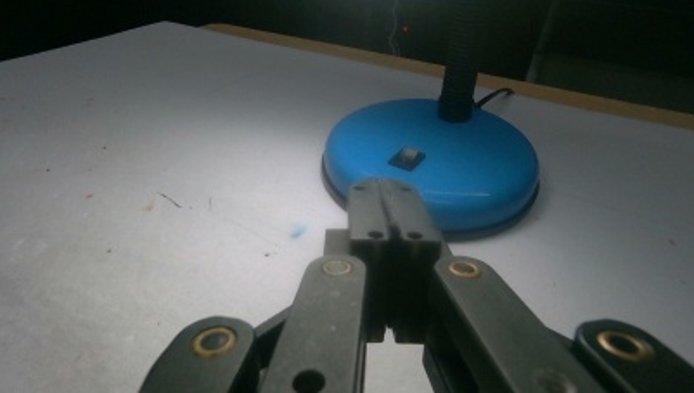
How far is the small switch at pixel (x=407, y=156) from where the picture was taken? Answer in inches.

8.8 inches

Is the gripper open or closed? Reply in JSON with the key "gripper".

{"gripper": "closed"}

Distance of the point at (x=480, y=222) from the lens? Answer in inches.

8.1 inches

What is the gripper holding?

Nothing

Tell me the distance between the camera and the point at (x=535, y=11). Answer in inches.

50.9 inches

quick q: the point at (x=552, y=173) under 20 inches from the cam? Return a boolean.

true

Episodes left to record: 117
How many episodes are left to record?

117 episodes

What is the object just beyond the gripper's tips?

A blue lamp base

